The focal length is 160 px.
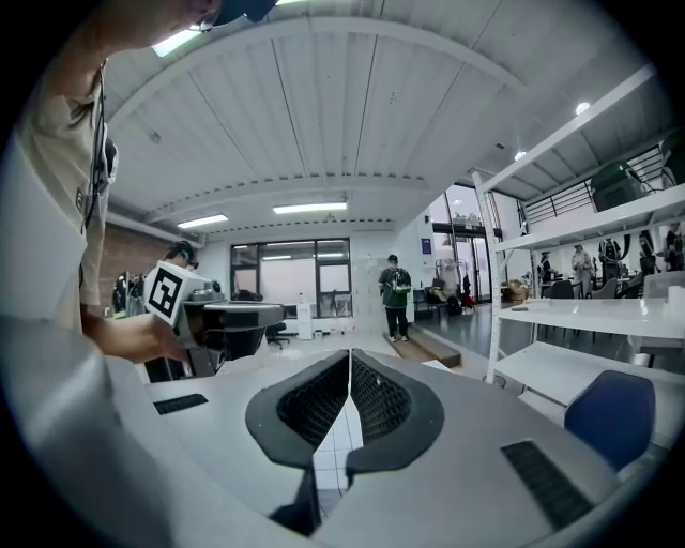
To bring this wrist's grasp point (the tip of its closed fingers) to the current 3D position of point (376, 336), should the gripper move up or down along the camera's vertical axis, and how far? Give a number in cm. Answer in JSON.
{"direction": "down", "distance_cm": 139.7}

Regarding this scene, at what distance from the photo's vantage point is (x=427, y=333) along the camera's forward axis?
2.871 metres

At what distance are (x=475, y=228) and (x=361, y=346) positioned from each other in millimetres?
5339

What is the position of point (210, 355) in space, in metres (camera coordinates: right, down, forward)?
(-0.182, 0.108, 0.157)

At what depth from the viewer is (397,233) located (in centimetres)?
429.0

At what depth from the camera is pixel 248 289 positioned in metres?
4.210

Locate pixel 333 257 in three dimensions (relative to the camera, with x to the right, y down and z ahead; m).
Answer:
(-0.469, -0.426, 4.399)

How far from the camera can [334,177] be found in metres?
2.248

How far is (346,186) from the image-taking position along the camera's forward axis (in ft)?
7.385

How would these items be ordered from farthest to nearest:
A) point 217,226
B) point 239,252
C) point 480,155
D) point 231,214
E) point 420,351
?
1. point 239,252
2. point 217,226
3. point 231,214
4. point 420,351
5. point 480,155

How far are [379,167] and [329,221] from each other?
2290mm

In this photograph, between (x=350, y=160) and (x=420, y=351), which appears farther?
(x=420, y=351)

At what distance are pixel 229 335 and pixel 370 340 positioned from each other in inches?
135.80

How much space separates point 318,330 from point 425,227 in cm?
403.7

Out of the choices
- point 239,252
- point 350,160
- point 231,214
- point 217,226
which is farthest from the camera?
point 239,252

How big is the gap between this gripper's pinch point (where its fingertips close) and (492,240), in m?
1.247

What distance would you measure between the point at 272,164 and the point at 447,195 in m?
5.485

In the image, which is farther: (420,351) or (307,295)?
(307,295)

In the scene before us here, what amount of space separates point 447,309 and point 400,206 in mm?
2938

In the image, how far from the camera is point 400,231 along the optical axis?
4.174m

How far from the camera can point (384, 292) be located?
3102 mm

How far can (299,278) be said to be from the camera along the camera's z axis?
4.319m

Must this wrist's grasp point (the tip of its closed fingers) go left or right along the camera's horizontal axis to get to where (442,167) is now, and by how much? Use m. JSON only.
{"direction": "right", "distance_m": 1.349}

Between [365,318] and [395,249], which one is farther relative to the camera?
[395,249]

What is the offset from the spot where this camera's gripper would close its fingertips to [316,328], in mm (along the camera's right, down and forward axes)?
(-846, 1321, 3758)

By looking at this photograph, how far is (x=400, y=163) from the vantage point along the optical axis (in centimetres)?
199.0

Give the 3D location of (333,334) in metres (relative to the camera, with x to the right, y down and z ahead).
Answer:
(-0.417, 1.500, 3.785)
